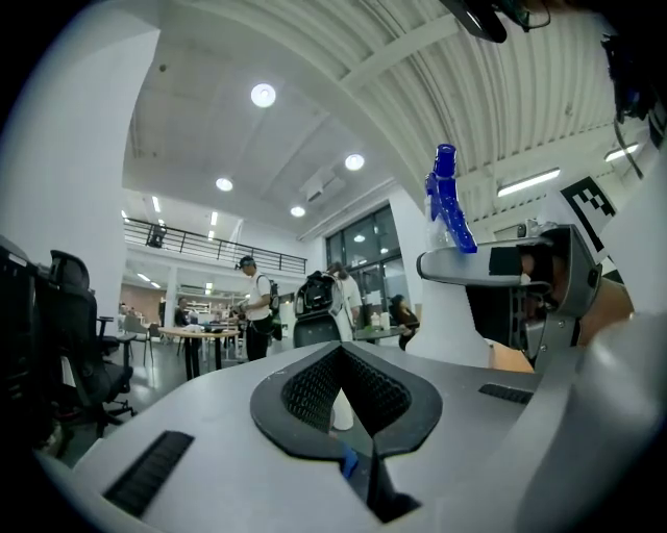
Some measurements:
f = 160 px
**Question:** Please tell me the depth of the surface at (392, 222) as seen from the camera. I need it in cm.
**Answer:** About 516.7 cm

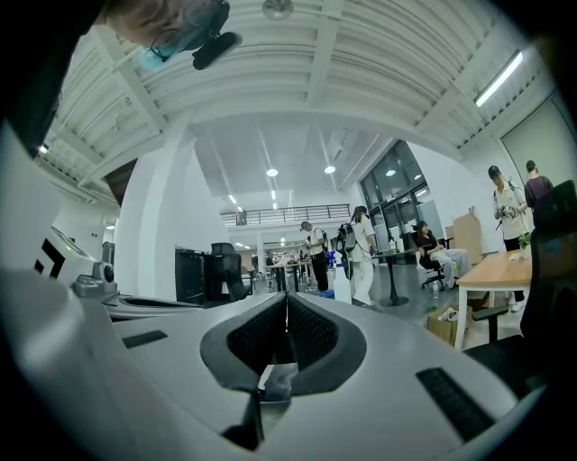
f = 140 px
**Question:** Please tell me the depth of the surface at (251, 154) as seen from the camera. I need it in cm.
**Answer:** About 522.0 cm

